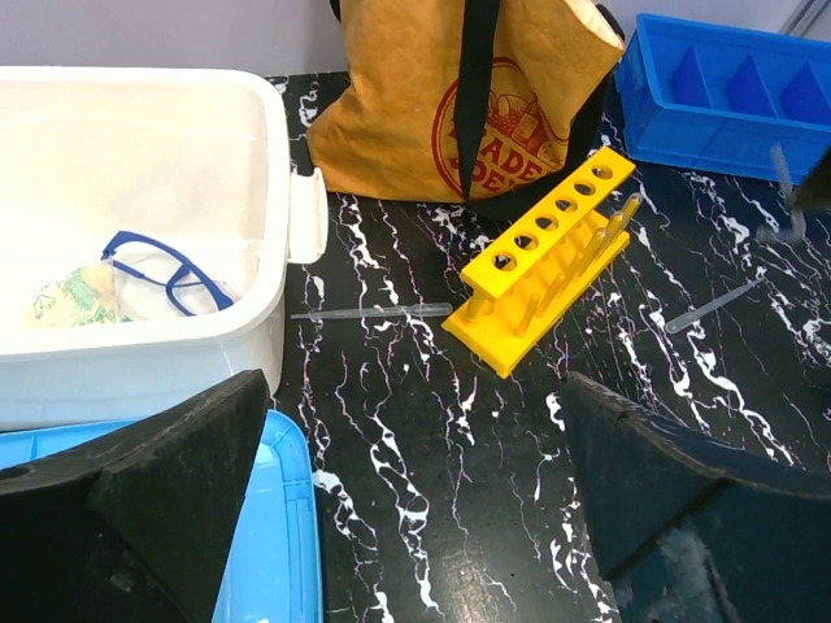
jaw tip to the blue lid distance (meters): 0.29
the brown tote bag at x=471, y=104 lateral offset from the fingertips (meters): right: 0.05
measured fingertip distance to the white tub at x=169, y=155 (meters): 0.38
